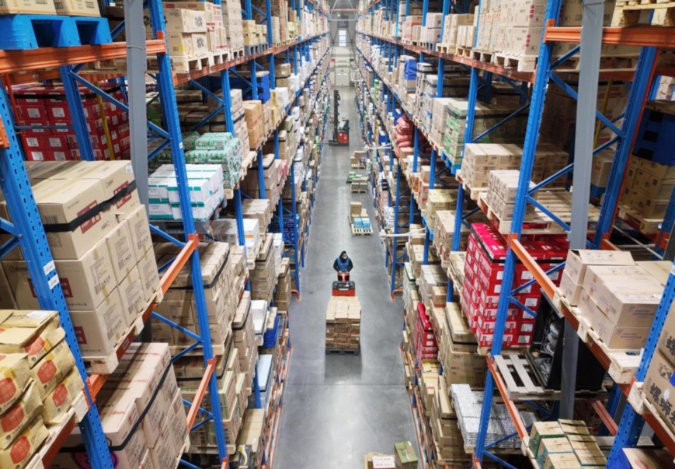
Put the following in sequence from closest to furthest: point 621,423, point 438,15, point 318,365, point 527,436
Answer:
point 621,423
point 527,436
point 438,15
point 318,365

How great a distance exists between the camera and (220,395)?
4.96 metres

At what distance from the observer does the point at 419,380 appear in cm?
766

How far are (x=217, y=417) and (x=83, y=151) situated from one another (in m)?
3.14

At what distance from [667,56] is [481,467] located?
188 inches

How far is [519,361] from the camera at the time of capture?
15.0 feet

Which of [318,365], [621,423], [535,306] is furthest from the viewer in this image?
[318,365]

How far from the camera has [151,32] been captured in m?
4.16

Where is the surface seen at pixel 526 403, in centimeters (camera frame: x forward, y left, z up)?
(475, -211, -188)

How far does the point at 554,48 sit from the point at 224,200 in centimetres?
385

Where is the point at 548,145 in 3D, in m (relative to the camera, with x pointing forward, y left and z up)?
(5.14, -2.54, 1.08)

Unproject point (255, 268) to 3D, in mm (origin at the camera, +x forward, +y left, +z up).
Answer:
(7332, 1404, -588)

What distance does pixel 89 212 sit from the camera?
8.09ft

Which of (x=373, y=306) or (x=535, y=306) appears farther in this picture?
(x=373, y=306)

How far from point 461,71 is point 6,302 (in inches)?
342

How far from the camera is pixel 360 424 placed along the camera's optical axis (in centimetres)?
796

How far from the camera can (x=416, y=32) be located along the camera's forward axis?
8789 millimetres

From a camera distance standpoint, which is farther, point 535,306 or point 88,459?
point 535,306

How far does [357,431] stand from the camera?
783 cm

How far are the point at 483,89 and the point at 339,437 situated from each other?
21.8 ft

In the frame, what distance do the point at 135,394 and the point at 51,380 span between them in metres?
1.08

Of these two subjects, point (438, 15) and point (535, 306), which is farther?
point (438, 15)

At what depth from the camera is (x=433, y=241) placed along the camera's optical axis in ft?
23.7
